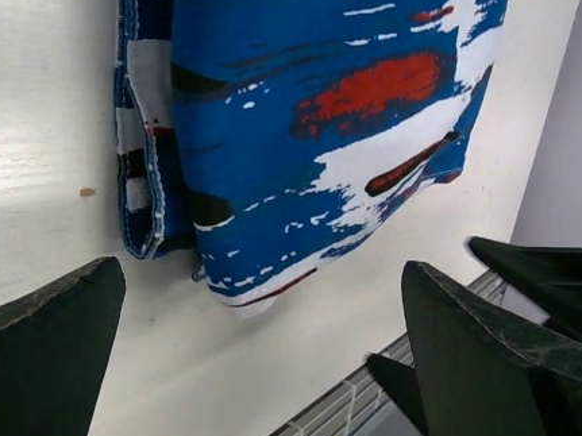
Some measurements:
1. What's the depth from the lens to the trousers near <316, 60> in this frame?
22.0 cm.
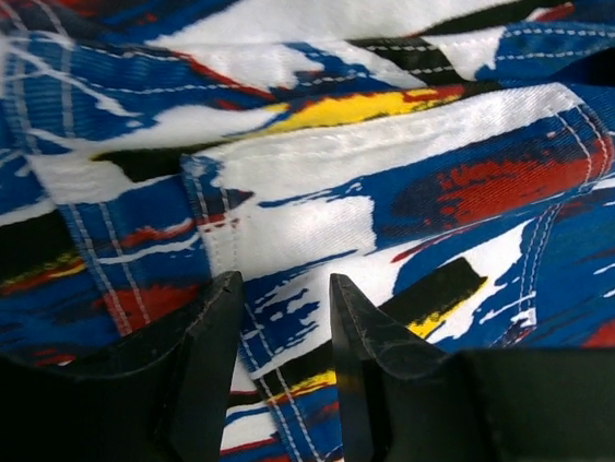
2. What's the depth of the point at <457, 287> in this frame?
17.9 cm.
